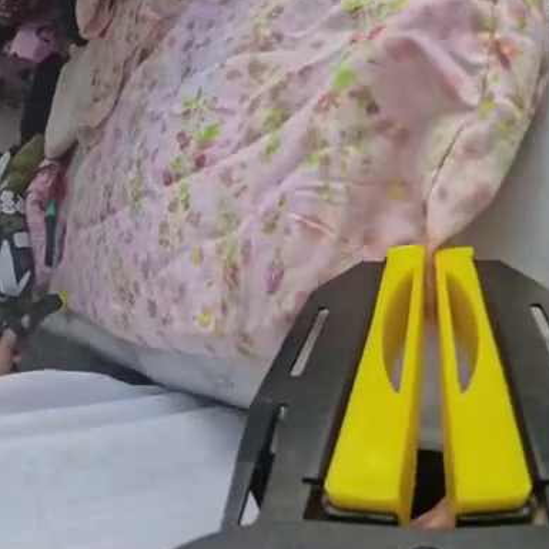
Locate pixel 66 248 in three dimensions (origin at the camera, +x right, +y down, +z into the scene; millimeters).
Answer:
(-453, -50, 838)

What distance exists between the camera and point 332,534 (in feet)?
0.16

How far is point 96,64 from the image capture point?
0.78 meters

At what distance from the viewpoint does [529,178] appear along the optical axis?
0.545 feet

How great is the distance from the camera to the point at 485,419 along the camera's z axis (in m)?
0.06

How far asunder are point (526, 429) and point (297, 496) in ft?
0.14

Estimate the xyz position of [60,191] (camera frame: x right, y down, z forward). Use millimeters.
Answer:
(-557, -197, 980)

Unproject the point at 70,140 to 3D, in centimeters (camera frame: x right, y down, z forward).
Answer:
(-49.2, -29.5, 88.4)

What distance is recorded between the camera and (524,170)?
0.17m

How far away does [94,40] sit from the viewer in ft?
2.66

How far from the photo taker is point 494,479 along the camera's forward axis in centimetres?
5.4

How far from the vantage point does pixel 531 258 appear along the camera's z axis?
0.535 feet

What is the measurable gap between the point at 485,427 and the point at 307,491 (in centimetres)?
3.3

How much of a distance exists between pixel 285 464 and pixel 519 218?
6.57 inches

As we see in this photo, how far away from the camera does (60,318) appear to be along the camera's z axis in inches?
32.57
